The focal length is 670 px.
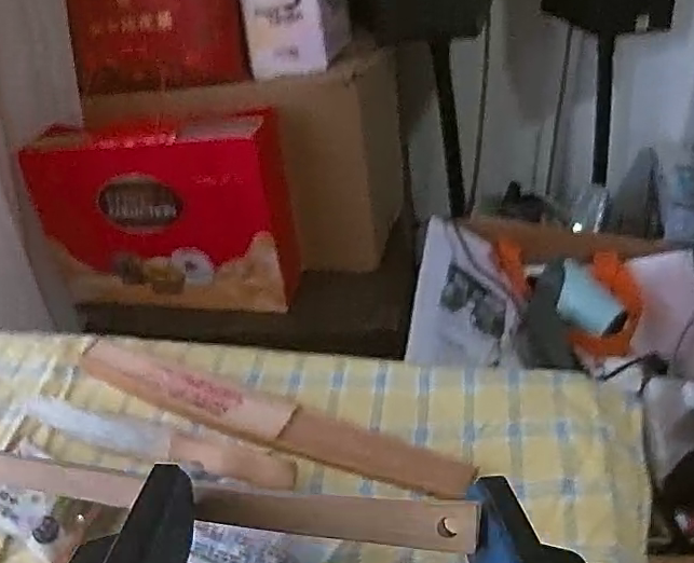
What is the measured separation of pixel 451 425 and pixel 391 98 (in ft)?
2.008

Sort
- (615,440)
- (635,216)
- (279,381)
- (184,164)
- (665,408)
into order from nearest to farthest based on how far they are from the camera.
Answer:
(615,440)
(279,381)
(665,408)
(184,164)
(635,216)

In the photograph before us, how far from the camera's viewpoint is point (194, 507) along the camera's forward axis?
0.121 metres

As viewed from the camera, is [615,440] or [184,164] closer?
[615,440]

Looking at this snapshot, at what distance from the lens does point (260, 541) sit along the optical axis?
311mm

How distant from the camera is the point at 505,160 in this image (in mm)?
1149

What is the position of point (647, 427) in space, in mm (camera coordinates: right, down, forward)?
(321, 152, 645)

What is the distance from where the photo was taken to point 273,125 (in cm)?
75.3

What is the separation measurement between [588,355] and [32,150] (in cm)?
70.6

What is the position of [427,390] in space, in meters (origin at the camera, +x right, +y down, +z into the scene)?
(0.054, 0.072, 0.432)

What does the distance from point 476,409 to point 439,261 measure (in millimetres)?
379

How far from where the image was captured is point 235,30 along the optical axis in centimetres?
76.7

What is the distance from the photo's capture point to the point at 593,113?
1026 millimetres

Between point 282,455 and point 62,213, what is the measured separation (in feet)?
1.810

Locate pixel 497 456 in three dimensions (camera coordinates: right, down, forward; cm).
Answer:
(9.0, 10.4, 37.9)

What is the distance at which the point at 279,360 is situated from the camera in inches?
18.60

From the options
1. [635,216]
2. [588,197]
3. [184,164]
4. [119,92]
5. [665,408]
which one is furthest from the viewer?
[635,216]

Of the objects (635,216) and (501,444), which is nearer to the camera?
(501,444)

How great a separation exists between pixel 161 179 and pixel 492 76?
0.614 metres

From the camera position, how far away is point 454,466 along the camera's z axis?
1.201ft

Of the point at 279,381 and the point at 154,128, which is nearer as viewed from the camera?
the point at 279,381

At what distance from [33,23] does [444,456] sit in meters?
0.714

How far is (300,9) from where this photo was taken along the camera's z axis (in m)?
0.743
